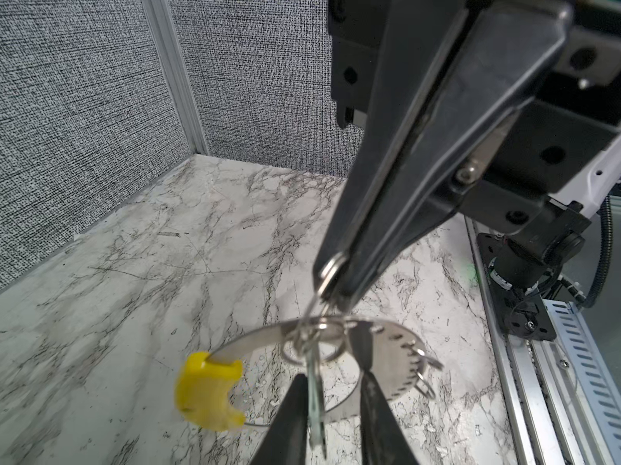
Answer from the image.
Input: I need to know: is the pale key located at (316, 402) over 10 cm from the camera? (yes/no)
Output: no
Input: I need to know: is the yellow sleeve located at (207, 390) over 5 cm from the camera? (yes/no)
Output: yes
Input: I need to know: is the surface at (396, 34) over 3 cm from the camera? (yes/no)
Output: yes
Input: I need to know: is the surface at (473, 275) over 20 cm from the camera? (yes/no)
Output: yes
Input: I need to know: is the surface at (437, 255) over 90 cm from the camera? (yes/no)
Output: no
